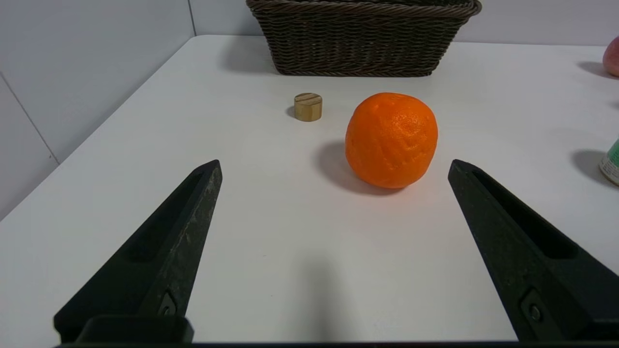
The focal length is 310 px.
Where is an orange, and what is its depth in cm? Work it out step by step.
Pixel: (391, 140)
Opposite edges: (375, 186), (406, 94)
Span in the image = √((406 - 375)² + (186 - 94)²) = 97 px
True span ≈ 7.6 cm
Depth = focal length × true span / span in the image = 310 × 7.6 / 97 = 24.3 cm
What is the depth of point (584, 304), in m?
0.063
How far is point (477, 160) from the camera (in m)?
0.305
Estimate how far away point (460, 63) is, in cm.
49.3
